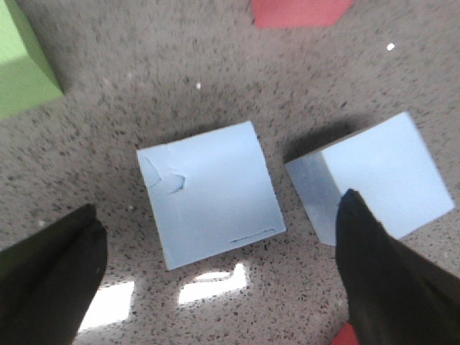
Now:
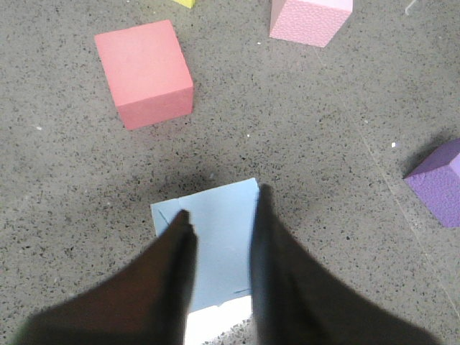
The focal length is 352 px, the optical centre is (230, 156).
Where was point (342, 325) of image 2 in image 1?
on the gripper
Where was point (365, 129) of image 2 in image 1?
out of view
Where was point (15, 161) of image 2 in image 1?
[123, 27]
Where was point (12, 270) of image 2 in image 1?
[101, 155]
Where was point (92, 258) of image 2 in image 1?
hidden
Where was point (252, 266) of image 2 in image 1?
on the gripper
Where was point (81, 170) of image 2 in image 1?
[197, 58]
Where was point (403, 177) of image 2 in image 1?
out of view
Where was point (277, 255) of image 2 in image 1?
on the gripper
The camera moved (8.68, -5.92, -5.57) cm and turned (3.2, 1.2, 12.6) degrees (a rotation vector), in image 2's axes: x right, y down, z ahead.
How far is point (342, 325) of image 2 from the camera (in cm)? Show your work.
In image 1: it moves with the camera, so can't triangulate
Estimated depth ~ 6.3 cm
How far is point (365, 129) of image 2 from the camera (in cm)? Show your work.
In image 1: out of view, so can't triangulate
Estimated depth ~ 35.3 cm
